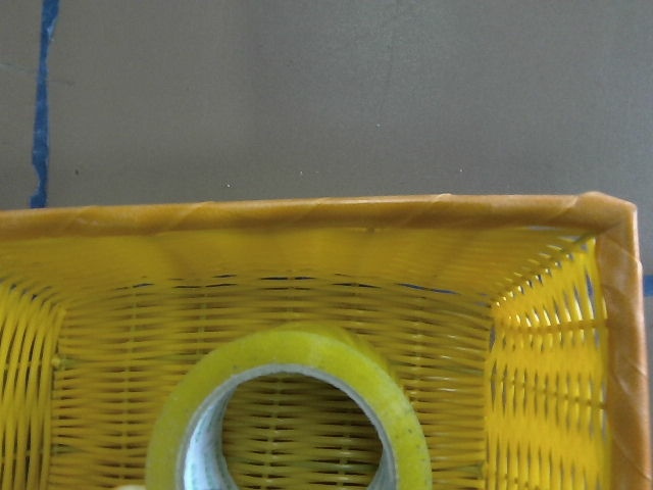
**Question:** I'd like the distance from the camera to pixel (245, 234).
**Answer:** Approx. 18.2 centimeters.

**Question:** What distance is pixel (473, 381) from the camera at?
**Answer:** Approx. 22.0 centimeters.

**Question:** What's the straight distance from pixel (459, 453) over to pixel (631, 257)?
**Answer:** Approx. 11.6 centimeters.

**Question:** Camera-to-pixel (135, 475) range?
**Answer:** Approx. 22.7 centimeters.

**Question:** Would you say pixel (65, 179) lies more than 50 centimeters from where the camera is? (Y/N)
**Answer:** N.

